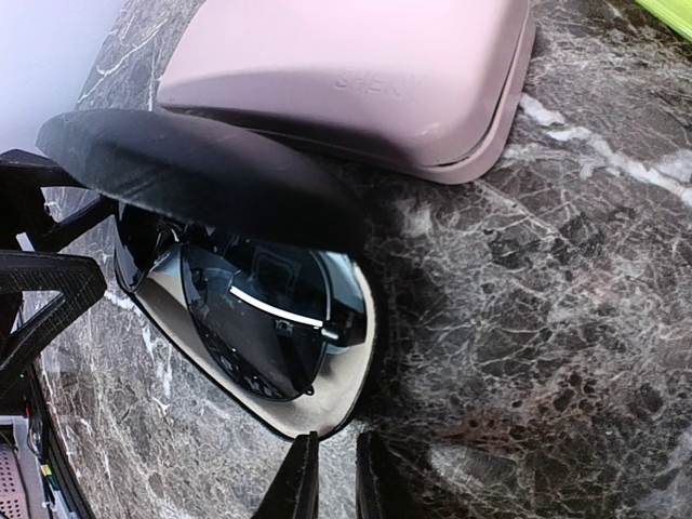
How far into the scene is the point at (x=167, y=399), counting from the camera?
6.4 inches

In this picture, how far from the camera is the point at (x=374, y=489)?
2.5 inches

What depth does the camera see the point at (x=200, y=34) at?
5.6 inches

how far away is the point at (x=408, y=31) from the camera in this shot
3.0 inches

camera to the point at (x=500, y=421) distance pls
3.2 inches

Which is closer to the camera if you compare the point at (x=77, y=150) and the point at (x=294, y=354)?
The point at (x=77, y=150)

